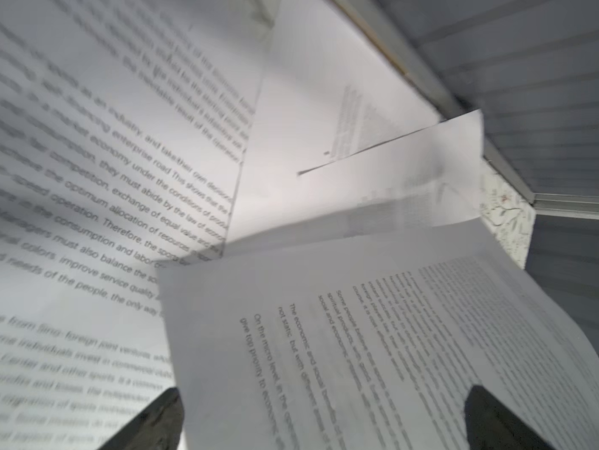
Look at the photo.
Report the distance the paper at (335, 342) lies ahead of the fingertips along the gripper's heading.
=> 4.9 centimeters forward.
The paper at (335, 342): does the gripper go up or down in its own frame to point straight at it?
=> The gripper should go down.
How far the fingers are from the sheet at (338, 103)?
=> 17.0 centimeters from the fingertips.
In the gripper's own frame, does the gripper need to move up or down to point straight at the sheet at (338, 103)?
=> Shift up.
